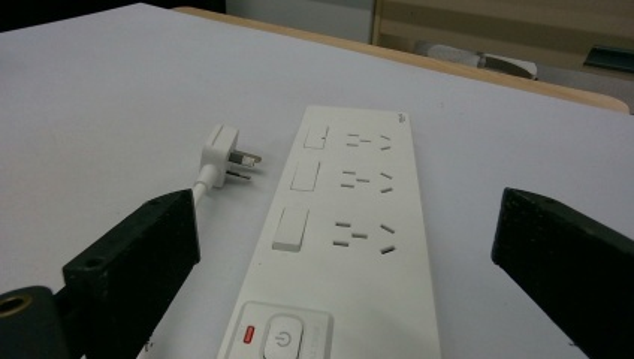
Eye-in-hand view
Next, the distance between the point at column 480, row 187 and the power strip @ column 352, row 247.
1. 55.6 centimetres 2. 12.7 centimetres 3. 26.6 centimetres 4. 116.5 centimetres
2
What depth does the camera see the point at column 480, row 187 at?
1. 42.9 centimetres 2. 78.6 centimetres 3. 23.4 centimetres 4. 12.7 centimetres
3
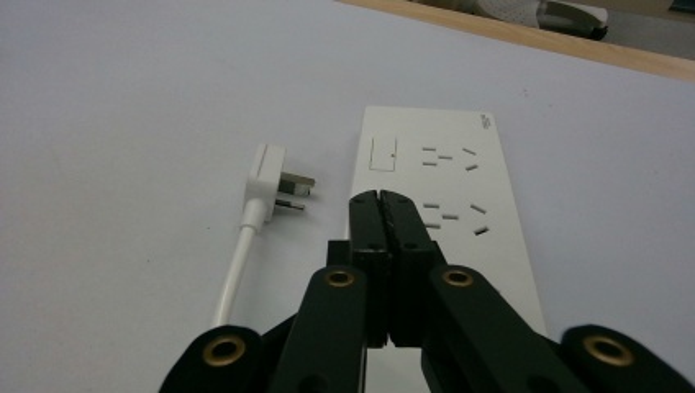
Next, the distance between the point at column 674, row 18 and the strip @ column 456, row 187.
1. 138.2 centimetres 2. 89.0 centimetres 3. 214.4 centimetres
1
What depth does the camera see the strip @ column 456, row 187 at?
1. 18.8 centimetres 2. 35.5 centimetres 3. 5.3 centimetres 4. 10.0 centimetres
1
